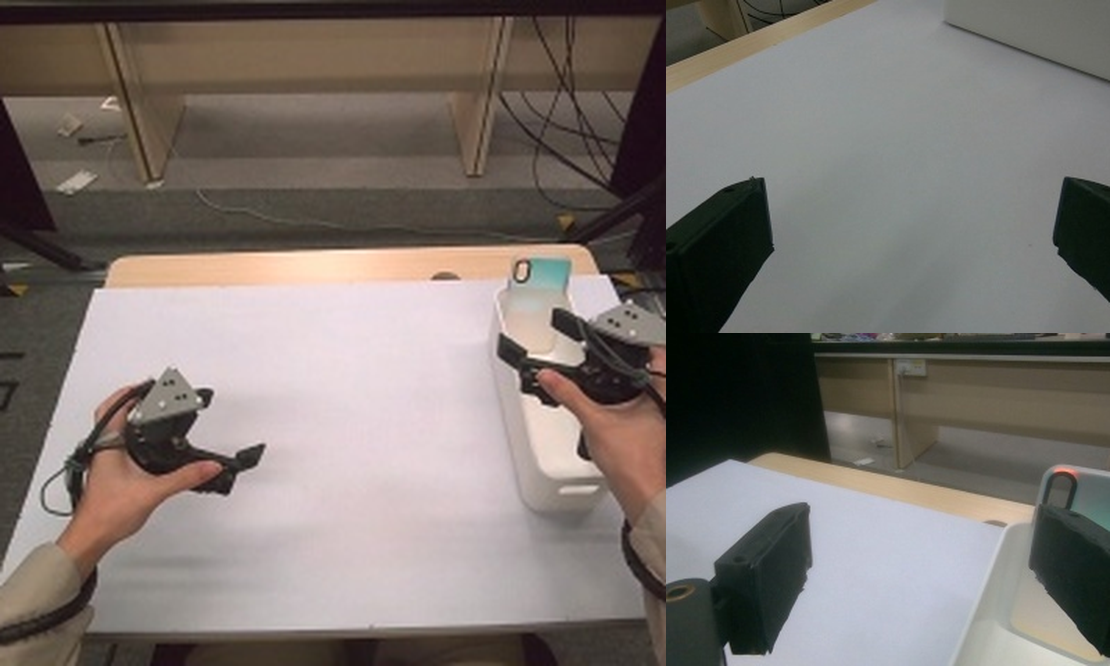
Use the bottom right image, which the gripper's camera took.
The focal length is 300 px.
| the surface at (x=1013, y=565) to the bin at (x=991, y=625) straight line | 0.059 m |
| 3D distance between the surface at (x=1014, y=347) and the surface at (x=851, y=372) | 0.944 m |
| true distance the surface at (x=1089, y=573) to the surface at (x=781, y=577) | 0.077 m |
